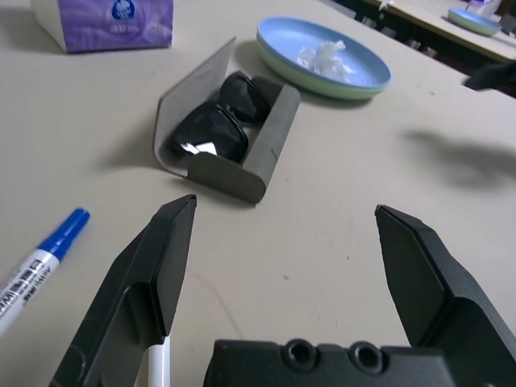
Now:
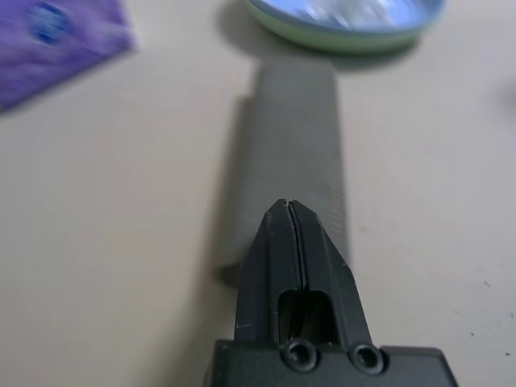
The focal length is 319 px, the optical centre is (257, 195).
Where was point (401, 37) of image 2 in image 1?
[355, 93]
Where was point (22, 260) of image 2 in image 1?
[64, 131]
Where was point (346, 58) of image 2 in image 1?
[315, 96]
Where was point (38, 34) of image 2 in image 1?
[115, 14]
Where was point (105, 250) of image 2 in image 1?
[119, 142]
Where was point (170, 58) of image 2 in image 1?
[194, 60]
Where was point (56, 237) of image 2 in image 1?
[89, 127]
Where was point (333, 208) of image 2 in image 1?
[269, 149]
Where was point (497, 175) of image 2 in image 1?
[386, 182]
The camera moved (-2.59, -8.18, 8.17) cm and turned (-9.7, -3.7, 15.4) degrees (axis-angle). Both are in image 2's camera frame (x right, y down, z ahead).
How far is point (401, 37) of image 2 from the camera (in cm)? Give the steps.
Same point in image 1: (355, 93)
Lens distortion: small
With the camera's turn undone = (355, 93) rotated by (9.7, 3.7, -15.4) degrees = (345, -1)
Shift in x = 345 - 401 = -56 px
Pixels from centre = 345 - 257 = 88 px
Depth = (focal length * move right - pixels from centre * move ahead) / shift = (319 * (-2.59) - 88 * 8.17) / (-56) = (-826.21 - 718.96) / (-56) = -1545.17 / (-56) = 27.6 cm
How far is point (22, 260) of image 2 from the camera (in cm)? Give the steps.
Same point in image 1: (64, 131)
Lens distortion: small
With the camera's turn undone = (64, 131) rotated by (9.7, 3.7, -15.4) degrees = (68, 129)
Shift in y = 129 - 260 = -131 px
Pixels from centre = 129 - 195 = -66 px
Depth = (focal length * move down - pixels from centre * move ahead) / shift = (319 * (-8.18) - (-66) * 8.17) / (-131) = (-2609.42 - (-539.22)) / (-131) = -2070.2 / (-131) = 15.8 cm
